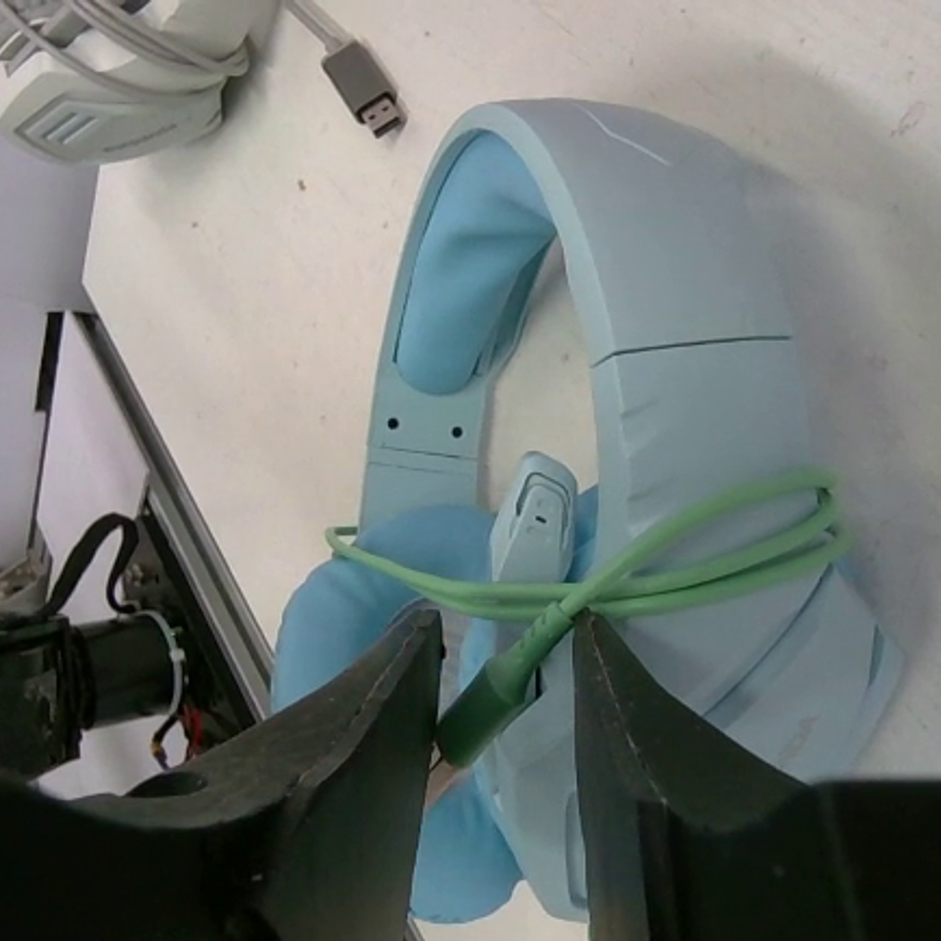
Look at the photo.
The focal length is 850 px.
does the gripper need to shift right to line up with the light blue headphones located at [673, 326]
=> yes
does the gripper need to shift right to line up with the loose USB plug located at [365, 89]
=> no
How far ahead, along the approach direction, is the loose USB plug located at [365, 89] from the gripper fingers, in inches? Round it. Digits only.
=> 10
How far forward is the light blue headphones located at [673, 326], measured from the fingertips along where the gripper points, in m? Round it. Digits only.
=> 0.04
